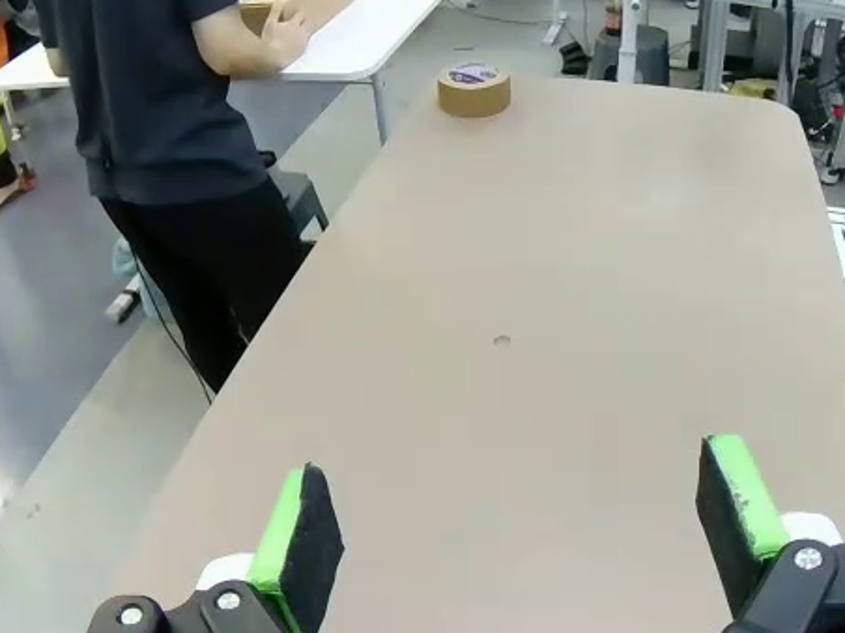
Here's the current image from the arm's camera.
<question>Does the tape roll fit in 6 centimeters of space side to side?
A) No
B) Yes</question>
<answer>A</answer>
